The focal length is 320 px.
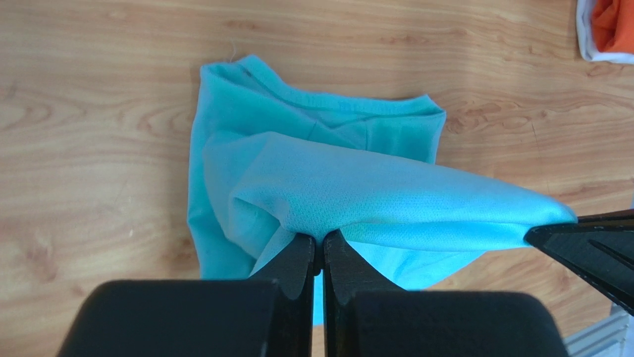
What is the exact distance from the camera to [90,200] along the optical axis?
220 mm

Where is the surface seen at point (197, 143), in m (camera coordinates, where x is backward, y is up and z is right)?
(-0.231, 0.027, -0.089)

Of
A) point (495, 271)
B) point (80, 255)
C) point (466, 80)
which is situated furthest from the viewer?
point (495, 271)

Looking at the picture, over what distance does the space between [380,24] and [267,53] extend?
0.352ft

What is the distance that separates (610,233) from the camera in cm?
20.0

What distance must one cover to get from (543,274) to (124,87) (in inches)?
22.16

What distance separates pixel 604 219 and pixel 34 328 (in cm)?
39.1

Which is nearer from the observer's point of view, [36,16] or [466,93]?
[36,16]

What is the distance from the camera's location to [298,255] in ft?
0.31

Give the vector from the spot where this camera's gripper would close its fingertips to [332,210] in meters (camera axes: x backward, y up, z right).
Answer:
(0.025, 0.008, 0.005)

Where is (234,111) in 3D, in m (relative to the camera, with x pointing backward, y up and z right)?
(-0.236, 0.052, -0.064)

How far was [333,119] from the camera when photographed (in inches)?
10.85

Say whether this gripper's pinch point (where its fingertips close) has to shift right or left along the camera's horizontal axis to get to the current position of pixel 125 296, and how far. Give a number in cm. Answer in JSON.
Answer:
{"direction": "left", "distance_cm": 1.9}

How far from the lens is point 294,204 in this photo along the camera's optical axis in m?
0.12

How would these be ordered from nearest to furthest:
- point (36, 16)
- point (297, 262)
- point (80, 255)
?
point (297, 262), point (36, 16), point (80, 255)

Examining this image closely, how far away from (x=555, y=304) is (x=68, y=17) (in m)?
0.67

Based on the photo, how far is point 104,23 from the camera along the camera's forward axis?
0.20 m

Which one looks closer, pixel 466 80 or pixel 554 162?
pixel 466 80

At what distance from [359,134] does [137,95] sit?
17.4 centimetres

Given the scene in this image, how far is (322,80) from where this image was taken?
27.2 centimetres

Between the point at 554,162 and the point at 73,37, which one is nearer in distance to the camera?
the point at 73,37

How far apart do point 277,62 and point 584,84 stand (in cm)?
41.9

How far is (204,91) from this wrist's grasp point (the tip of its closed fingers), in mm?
140

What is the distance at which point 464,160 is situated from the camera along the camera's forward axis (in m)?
0.36

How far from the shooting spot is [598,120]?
44.9 centimetres

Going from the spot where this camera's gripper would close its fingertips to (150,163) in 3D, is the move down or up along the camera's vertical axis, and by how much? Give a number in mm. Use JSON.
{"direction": "up", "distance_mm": 32}

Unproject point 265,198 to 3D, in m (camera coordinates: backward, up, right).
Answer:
(-0.133, -0.007, -0.023)
